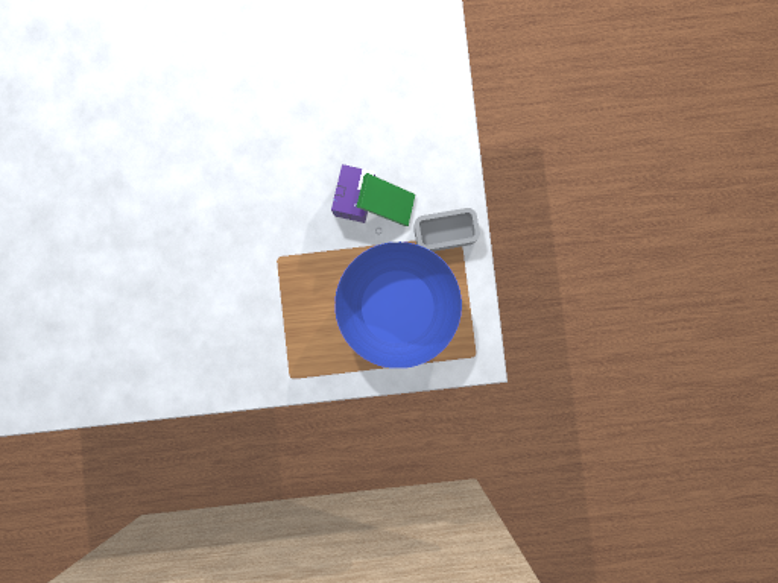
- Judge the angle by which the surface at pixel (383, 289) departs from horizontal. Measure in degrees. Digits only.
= 0
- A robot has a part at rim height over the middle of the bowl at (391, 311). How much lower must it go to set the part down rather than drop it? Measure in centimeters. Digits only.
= 7.9
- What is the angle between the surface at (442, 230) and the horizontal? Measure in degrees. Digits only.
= 0
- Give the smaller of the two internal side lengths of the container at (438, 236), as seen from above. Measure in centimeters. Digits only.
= 4.6
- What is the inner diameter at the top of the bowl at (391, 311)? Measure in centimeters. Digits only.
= 21.7
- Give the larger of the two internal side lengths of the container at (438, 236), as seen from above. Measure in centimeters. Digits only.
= 9.7
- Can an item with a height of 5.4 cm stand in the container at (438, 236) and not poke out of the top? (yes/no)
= no
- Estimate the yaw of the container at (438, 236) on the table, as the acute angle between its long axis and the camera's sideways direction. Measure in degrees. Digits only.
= 10
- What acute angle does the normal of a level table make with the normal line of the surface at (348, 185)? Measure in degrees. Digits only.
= 0
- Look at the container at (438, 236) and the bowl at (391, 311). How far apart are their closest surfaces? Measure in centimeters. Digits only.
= 1.1
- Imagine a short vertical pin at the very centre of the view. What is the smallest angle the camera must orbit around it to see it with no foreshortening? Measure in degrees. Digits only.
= 86
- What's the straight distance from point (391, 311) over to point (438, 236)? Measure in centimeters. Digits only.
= 16.6
